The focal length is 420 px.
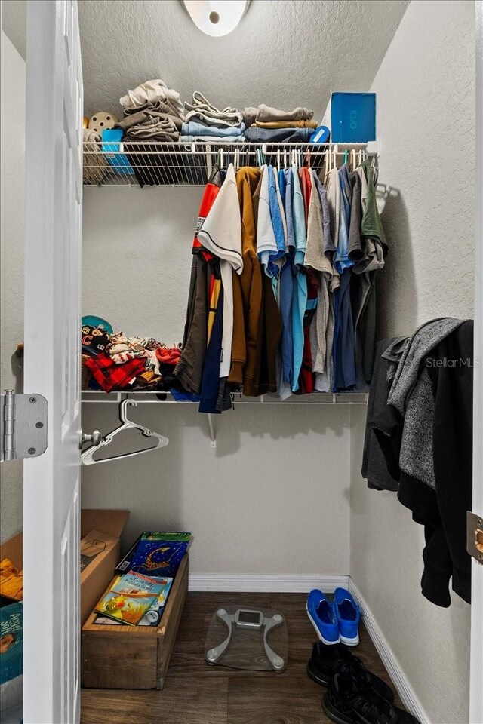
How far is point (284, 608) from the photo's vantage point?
202 centimetres

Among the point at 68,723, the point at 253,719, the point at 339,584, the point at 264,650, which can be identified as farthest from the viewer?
the point at 339,584

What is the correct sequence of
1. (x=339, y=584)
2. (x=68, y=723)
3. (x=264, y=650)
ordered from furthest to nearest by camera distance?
1. (x=339, y=584)
2. (x=264, y=650)
3. (x=68, y=723)

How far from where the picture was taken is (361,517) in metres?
2.02

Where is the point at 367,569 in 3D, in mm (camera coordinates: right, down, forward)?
(566, 933, 1902)

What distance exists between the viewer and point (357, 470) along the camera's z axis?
210 centimetres

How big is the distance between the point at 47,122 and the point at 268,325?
1.09 metres

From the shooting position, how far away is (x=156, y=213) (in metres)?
2.21

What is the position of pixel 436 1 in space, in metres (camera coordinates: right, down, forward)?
(0.59, -1.10, 1.29)

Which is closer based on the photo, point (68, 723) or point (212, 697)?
point (68, 723)

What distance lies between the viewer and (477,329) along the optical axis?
0.64 meters

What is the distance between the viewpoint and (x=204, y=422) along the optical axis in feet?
7.29

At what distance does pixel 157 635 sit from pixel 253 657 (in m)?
0.43

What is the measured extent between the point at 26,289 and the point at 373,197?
4.43 ft

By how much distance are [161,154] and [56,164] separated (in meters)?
1.29

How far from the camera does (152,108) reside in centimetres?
179

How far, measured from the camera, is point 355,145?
1763 millimetres

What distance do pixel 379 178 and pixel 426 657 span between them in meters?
1.73

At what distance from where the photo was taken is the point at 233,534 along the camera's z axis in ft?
7.27

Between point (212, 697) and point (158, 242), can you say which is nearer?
point (212, 697)

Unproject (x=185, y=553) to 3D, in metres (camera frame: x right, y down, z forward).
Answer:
(-0.27, 0.93, 2.05)

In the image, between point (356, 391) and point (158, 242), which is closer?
point (356, 391)

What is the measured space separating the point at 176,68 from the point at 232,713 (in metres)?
2.47
